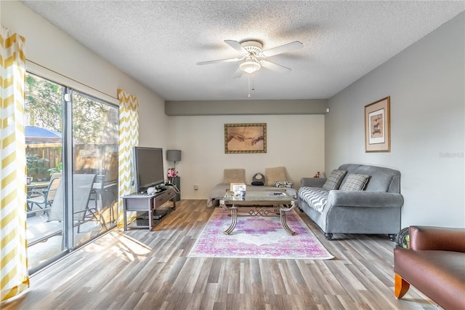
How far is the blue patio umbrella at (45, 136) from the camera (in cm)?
230.1
